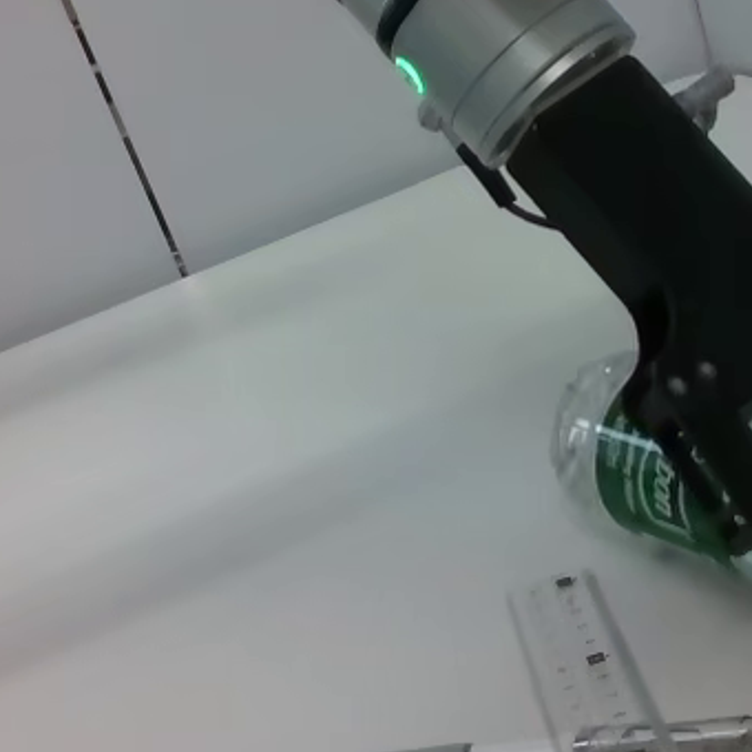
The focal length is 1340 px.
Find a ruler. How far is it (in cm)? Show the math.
Position in the image: (589, 682)
Edge pixels: (545, 717), (643, 682)
Size in pixels = sqrt((643 - 545)**2 + (717 - 682)**2) = 104 px
Real size ~ 3.0 cm
Depth = focal length * real size / size in pixels = 1340 * 3.0 / 104 = 38.7 cm
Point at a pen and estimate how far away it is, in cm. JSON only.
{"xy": [722, 742], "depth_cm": 35.0}
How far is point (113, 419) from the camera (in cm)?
67.5
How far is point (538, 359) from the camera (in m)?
0.61
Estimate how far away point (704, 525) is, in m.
0.39
